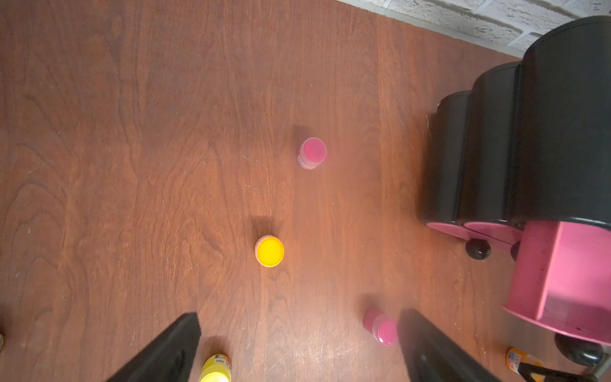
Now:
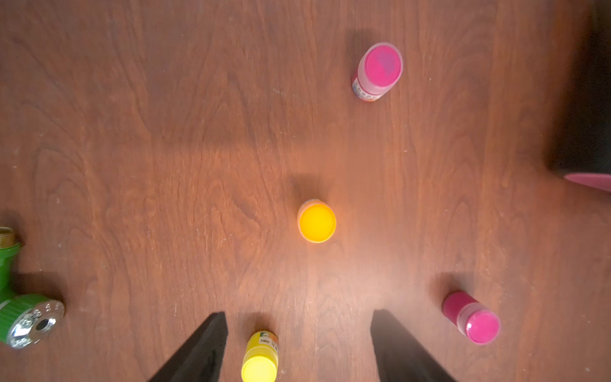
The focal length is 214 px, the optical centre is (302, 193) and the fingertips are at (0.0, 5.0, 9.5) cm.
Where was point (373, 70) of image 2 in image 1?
[309, 151]
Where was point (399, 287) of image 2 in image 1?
[332, 307]
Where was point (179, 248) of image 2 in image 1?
[147, 277]
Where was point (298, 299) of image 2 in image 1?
[251, 321]
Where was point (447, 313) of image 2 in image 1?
[367, 326]
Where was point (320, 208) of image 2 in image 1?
[273, 240]
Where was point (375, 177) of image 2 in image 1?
[313, 221]
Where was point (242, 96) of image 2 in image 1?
[218, 158]
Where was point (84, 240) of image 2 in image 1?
[48, 269]
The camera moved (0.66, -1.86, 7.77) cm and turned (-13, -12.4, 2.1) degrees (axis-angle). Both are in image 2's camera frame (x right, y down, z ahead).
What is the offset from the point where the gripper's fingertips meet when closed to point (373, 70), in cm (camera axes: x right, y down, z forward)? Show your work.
Same point in image 1: (309, 151)
Lens distortion: small, but non-square pixels can throw off triangulation
Depth by eye ≈ 17.0 cm
Right of the camera ≈ 5.7 cm
Down from the camera ≈ -9.2 cm
Offset = (right, down, depth) - fingertips = (5.7, -9.2, 17.0) - (0.0, 5.0, 9.5) = (5.7, -14.2, 7.5) cm
Is that point where the fingertips would close? no
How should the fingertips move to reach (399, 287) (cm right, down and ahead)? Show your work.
Same point in image 1: (332, 307)
Lens distortion: small, but non-square pixels can throw off triangulation
Depth by eye ≈ 23.2 cm
Right of the camera ≈ 10.6 cm
Down from the camera ≈ 9.6 cm
Offset = (right, down, depth) - fingertips = (10.6, 9.6, 23.2) - (0.0, 5.0, 9.5) = (10.6, 4.6, 13.7) cm
Is that point where the fingertips would close? no
